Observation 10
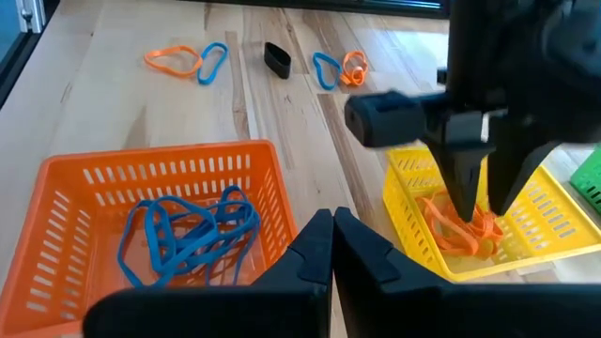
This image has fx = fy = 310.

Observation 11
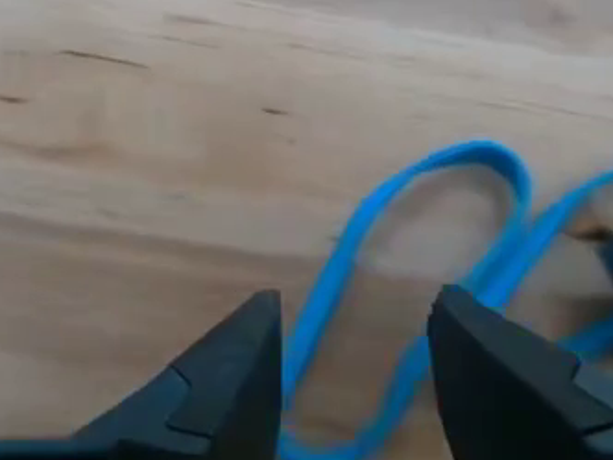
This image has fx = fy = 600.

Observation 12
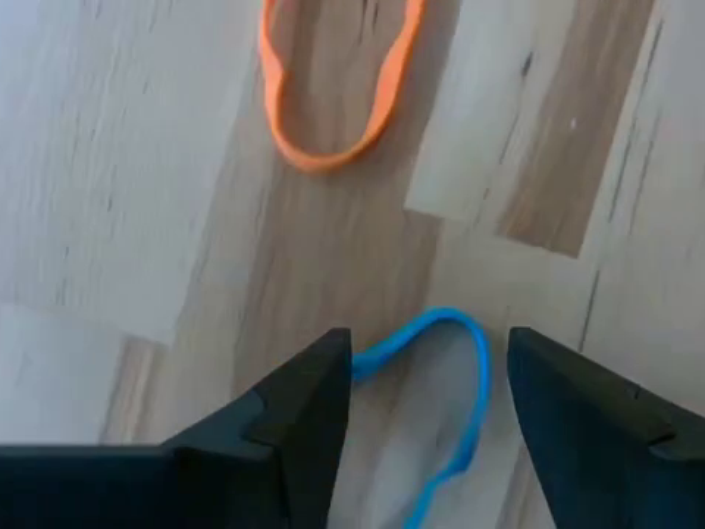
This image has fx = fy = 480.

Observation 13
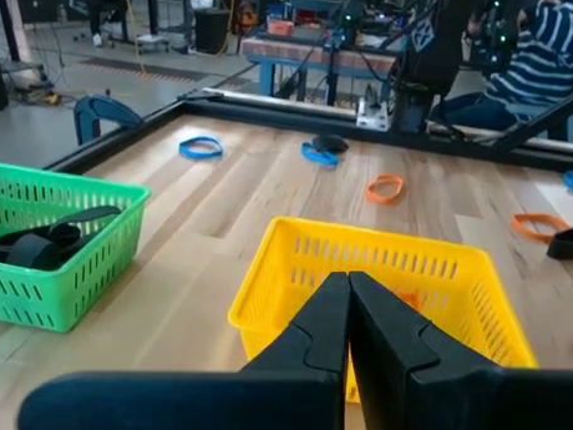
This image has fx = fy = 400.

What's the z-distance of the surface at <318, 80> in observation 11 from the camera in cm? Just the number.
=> 13
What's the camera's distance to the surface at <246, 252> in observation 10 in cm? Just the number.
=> 23
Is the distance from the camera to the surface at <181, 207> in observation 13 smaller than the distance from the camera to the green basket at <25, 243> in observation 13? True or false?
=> False.
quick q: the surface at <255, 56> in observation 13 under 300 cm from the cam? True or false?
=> True.
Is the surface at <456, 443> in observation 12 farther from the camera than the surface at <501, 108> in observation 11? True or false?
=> False.
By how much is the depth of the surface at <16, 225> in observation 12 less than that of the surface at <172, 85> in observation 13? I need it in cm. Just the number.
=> 410
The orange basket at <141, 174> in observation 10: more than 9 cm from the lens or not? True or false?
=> True.
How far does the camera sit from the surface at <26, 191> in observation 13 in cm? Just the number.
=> 33
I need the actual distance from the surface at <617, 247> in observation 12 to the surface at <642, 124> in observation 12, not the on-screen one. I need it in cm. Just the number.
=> 3
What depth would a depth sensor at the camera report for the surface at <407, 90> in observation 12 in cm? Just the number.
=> 11
